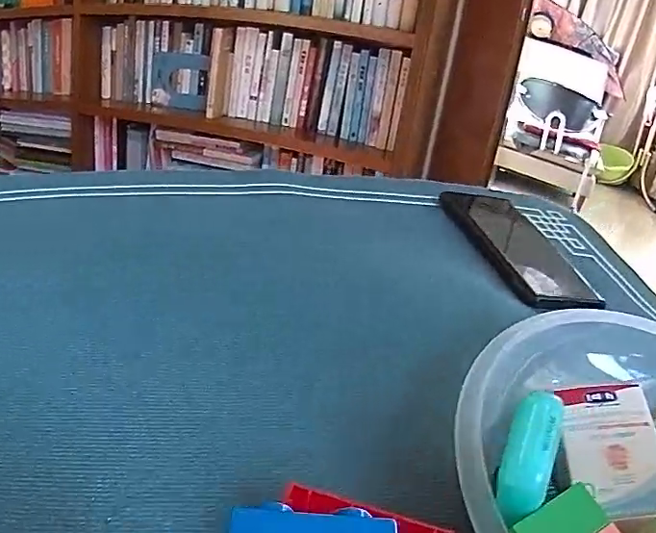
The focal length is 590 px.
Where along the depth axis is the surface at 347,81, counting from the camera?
The depth is 116.4cm.
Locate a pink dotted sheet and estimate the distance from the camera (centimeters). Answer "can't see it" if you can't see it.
can't see it
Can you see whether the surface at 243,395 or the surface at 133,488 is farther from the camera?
The surface at 243,395.
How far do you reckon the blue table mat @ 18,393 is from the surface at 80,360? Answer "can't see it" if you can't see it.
roughly 3.6cm
